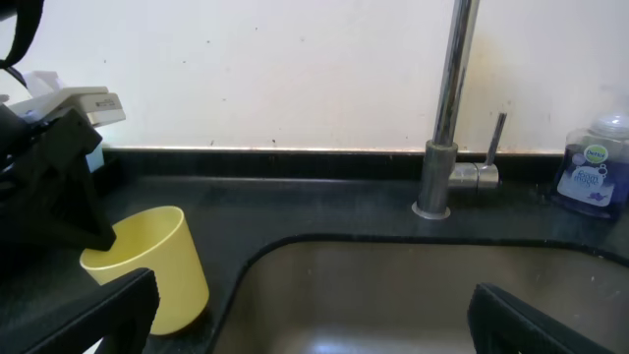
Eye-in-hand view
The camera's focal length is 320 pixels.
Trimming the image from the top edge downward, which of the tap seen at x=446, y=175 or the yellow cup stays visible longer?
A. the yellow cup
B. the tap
A

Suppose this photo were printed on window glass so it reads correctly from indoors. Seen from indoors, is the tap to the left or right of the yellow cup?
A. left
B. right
B

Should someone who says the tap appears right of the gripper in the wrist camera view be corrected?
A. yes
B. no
B

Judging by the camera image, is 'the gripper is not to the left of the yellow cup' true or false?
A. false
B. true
B

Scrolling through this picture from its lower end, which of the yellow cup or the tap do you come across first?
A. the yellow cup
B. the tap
A

